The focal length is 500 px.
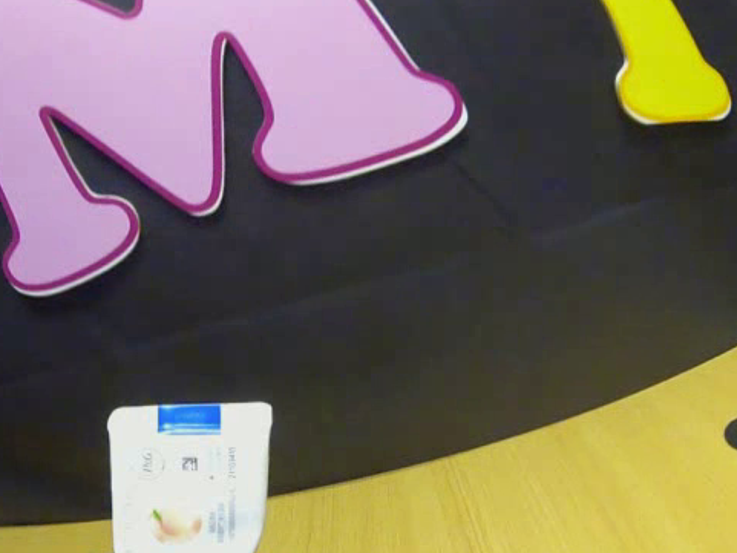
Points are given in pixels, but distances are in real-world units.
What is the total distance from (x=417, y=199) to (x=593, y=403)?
307 mm

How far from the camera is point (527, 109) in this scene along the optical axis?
358 millimetres

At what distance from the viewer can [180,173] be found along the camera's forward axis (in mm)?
316

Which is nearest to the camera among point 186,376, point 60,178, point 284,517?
point 60,178

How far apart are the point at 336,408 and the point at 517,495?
192mm

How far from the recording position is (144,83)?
0.959 feet

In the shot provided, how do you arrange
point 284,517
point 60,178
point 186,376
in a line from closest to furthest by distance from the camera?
1. point 60,178
2. point 186,376
3. point 284,517

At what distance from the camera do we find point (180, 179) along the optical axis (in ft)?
1.042

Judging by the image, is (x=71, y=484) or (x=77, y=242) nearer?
(x=77, y=242)

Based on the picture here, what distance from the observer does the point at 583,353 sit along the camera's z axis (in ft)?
1.457

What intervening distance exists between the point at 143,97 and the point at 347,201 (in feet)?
0.540

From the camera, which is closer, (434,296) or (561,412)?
(434,296)

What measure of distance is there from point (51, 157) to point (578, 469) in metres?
0.523

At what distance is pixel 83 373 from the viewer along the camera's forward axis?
36.1cm

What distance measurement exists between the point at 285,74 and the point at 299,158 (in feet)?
0.225

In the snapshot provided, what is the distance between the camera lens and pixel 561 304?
421 millimetres

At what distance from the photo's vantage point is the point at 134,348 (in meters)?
0.362

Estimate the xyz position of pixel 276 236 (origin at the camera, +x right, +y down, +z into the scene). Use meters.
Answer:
(-0.065, -0.033, 0.352)

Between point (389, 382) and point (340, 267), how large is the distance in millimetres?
127

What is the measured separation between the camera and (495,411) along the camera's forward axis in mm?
453

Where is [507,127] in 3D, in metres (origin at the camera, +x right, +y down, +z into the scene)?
(0.117, -0.129, 0.360)

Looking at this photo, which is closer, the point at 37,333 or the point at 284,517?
the point at 37,333

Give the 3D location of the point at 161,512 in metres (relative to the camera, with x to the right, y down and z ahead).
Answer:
(-0.050, 0.069, 0.105)
